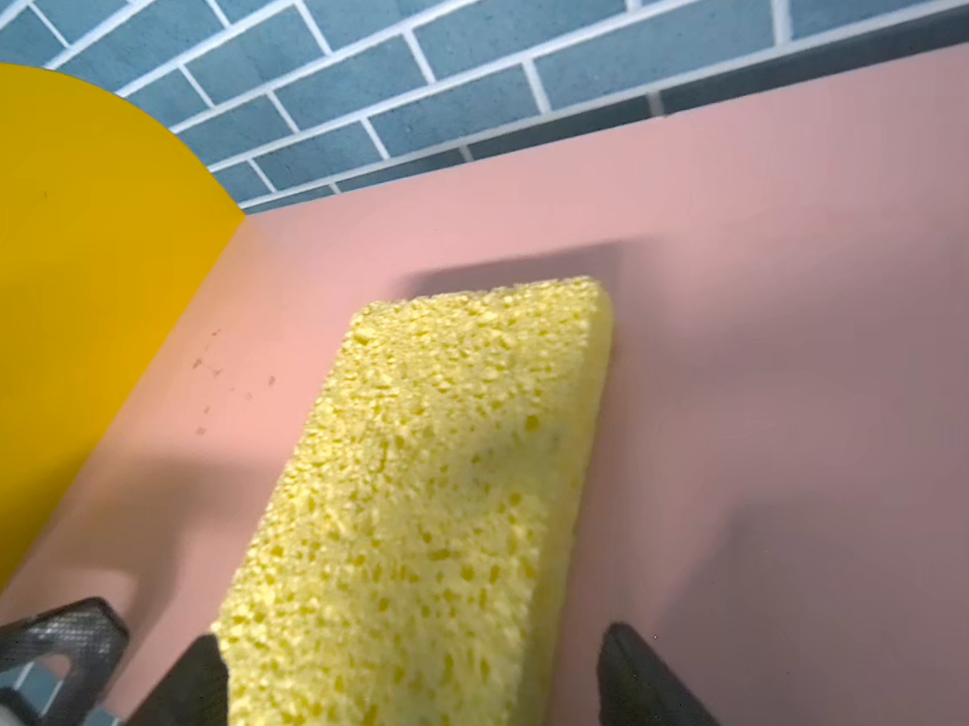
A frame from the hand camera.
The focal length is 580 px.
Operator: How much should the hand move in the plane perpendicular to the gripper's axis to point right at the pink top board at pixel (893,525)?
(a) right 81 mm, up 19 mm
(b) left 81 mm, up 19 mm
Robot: (a) right 81 mm, up 19 mm
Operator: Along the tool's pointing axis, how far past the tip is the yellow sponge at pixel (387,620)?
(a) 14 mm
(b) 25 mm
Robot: (a) 14 mm
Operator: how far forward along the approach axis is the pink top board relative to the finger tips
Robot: 8 mm
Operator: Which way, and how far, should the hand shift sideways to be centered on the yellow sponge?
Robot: left 2 mm
